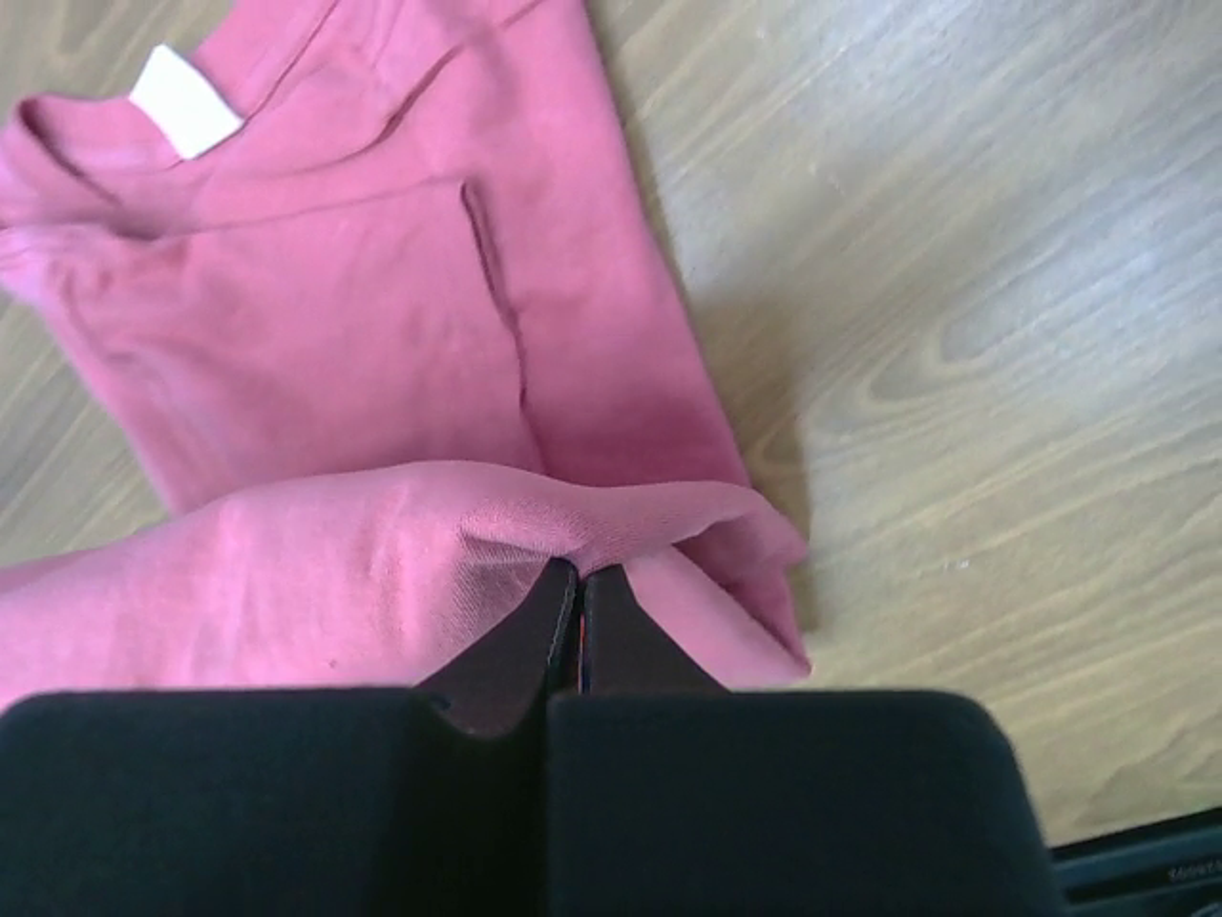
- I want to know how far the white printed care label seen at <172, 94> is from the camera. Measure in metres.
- Approximately 0.270 metres.
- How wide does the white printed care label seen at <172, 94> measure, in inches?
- I'd put it at 1.5 inches.
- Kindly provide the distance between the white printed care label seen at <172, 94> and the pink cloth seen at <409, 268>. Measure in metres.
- It's about 0.107 metres.
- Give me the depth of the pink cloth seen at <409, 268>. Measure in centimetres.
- I'd estimate 27.2 centimetres.
